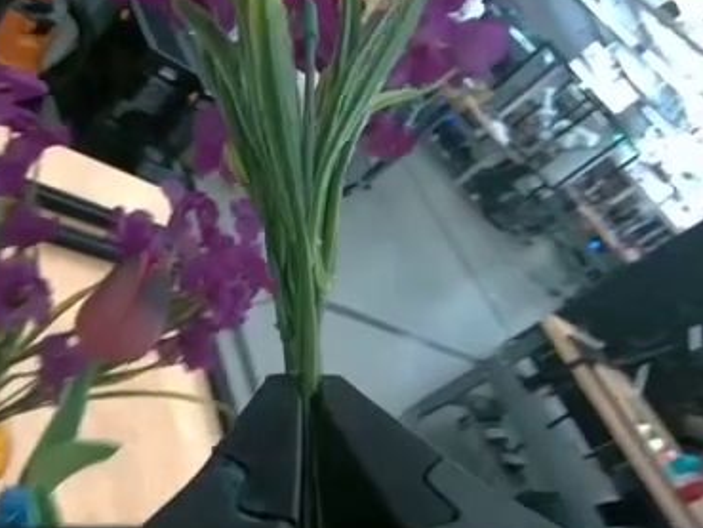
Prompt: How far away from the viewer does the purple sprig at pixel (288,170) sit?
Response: 11.5 cm

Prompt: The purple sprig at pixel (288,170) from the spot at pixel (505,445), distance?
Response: 302.4 cm

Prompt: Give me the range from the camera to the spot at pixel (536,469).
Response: 269.7 cm

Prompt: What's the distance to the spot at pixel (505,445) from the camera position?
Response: 293.0 cm

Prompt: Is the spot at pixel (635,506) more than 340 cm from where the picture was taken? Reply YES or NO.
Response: NO

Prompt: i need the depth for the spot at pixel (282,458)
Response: 7.0 cm

